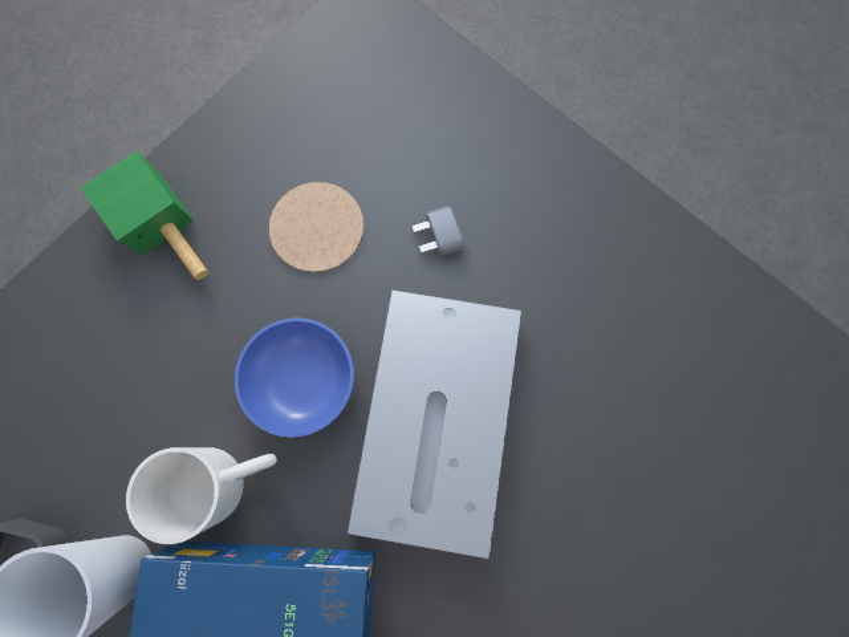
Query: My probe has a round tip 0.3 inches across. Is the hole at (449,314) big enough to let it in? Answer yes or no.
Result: yes
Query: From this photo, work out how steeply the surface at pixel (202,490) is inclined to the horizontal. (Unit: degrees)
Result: 0 degrees
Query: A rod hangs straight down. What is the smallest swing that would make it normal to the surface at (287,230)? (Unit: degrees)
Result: 0 degrees
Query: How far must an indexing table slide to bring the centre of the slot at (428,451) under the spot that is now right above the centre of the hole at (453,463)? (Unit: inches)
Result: 0.9 inches
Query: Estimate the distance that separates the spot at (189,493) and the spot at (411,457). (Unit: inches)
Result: 8.1 inches
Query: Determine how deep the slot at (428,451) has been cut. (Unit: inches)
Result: 0.7 inches
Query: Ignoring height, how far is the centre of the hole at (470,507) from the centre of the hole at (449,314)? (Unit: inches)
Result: 6.7 inches
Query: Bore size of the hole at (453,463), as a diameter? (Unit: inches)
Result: 0.3 inches
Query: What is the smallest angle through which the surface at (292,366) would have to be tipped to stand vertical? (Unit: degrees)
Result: 90 degrees
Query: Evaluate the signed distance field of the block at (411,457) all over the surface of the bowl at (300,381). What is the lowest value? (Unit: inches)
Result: 0.7 inches
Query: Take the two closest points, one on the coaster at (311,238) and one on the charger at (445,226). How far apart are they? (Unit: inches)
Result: 1.9 inches
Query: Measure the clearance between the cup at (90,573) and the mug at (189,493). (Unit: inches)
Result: 1.0 inches
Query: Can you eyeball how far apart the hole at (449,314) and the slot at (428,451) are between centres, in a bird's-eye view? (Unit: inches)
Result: 4.8 inches
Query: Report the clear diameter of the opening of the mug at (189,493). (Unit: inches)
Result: 2.6 inches
